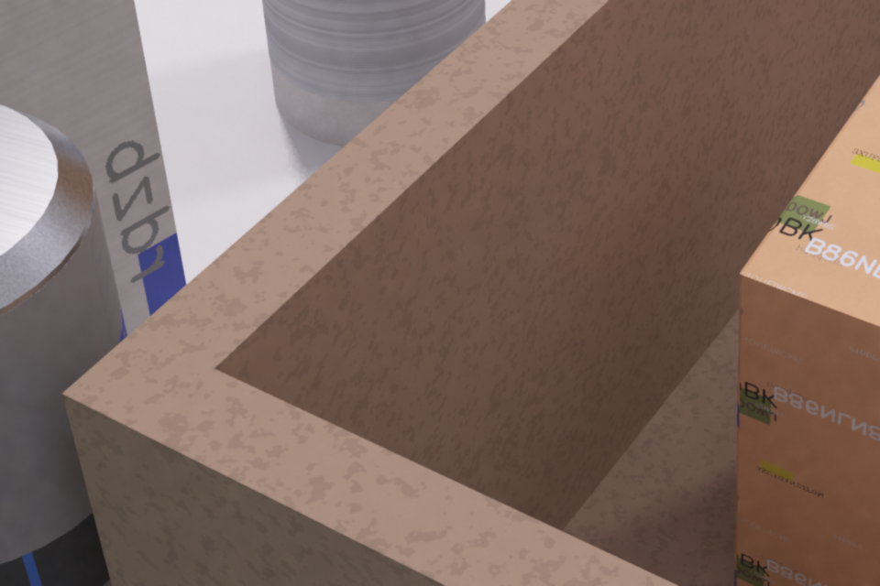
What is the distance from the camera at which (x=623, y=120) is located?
310mm

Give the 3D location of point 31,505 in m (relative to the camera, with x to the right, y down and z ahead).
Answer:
(-0.056, 0.029, 0.243)

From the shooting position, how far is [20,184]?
0.769 feet

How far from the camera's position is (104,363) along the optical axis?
0.749ft

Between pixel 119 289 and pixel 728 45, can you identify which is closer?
pixel 728 45

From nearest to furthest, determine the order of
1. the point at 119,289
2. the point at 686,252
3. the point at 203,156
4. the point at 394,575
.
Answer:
the point at 394,575 → the point at 686,252 → the point at 119,289 → the point at 203,156

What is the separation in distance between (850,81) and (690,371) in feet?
0.27

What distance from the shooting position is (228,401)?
8.74 inches

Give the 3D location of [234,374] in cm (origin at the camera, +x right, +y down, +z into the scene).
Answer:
(-2.7, 1.1, 23.1)

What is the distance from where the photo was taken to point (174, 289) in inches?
15.72

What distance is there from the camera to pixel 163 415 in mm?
221

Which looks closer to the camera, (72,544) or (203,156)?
(72,544)

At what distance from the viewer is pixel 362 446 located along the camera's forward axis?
0.706 ft

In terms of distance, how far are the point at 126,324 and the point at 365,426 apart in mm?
140

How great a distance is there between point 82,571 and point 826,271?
0.12 meters

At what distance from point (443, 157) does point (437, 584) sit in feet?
0.26

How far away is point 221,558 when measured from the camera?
0.23 meters

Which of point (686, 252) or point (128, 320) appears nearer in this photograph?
point (686, 252)

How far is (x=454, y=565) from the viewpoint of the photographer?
0.20 m

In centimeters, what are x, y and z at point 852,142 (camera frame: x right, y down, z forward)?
(6.8, -2.5, 29.0)

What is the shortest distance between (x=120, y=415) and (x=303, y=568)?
30 millimetres

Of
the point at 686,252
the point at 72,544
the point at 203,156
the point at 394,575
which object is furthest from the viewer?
the point at 203,156
